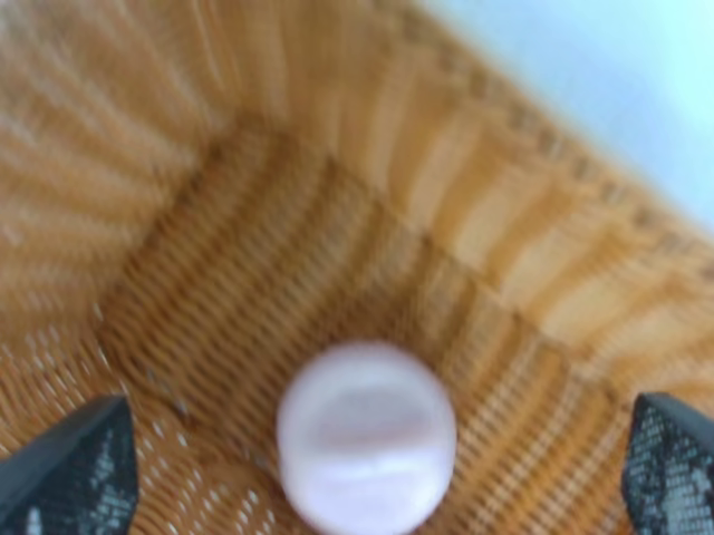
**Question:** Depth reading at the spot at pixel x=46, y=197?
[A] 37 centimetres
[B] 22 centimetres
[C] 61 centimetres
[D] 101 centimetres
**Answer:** B

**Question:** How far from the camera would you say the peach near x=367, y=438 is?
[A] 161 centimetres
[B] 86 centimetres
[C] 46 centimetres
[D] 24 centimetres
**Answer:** D

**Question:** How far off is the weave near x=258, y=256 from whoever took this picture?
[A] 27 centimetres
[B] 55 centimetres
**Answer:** A

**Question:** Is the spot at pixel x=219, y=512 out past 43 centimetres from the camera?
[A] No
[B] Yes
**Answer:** A

